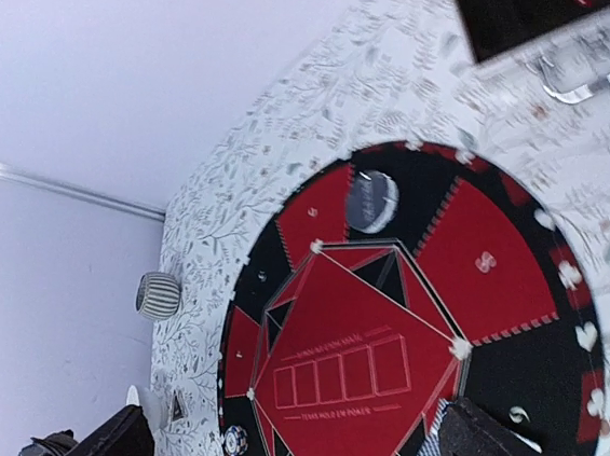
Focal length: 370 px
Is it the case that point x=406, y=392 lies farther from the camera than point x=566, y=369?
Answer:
yes
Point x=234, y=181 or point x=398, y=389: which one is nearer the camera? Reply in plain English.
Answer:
Point x=398, y=389 is closest.
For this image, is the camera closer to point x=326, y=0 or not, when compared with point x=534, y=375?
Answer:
no
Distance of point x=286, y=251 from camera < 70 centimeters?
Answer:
yes
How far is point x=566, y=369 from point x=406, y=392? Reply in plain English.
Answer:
approx 12.8 centimeters
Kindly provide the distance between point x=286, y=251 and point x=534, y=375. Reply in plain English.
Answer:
Roughly 31.4 centimeters in a straight line.
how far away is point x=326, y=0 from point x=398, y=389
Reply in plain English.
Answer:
They're about 50.5 centimeters apart.
